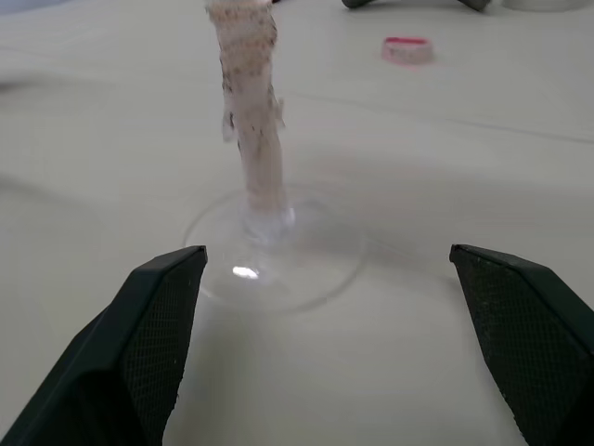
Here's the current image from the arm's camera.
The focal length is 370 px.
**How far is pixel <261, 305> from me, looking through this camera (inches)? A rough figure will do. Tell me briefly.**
The z-distance from the camera to pixel <261, 305> is 4 inches.

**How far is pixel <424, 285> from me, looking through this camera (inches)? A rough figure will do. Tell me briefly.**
The z-distance from the camera to pixel <424, 285> is 4 inches.

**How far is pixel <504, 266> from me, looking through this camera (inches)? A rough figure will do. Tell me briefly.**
The z-distance from the camera to pixel <504, 266> is 3 inches.

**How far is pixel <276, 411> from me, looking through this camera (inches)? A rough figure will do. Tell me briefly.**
The z-distance from the camera to pixel <276, 411> is 3 inches.

